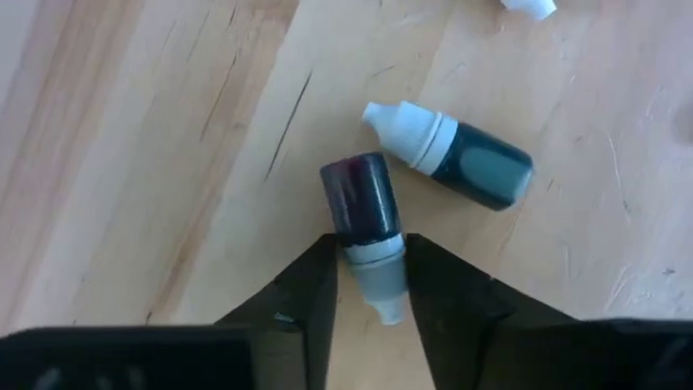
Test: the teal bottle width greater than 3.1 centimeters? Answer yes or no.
no
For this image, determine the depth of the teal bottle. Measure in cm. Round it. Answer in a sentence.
Its depth is about 9 centimeters.
